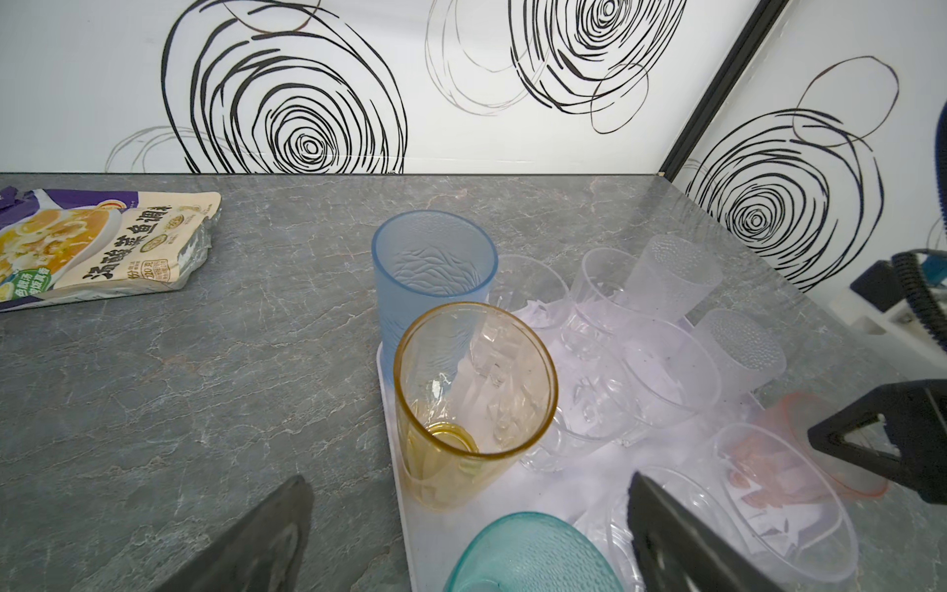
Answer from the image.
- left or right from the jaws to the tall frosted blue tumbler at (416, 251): left
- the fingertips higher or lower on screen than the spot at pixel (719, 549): higher
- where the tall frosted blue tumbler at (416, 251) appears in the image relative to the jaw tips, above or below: above
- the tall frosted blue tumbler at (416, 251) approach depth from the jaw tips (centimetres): 17
